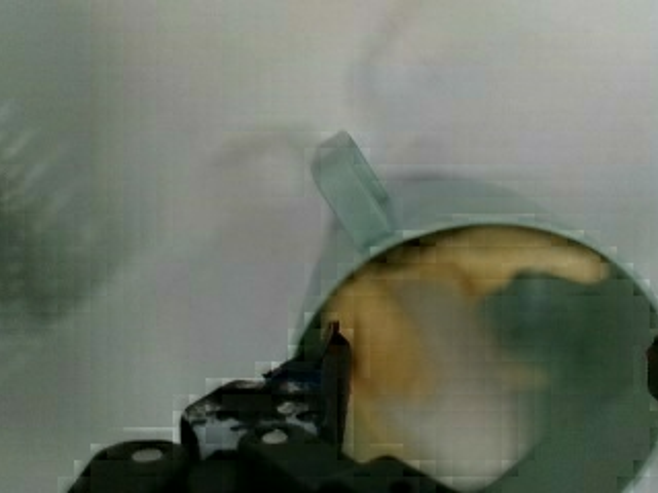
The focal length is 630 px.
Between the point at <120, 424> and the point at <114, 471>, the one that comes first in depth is the point at <114, 471>.
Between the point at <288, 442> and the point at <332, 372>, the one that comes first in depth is the point at <288, 442>.
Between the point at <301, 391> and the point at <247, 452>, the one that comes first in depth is the point at <247, 452>.
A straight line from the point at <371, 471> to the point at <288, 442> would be 2.0 centimeters long.
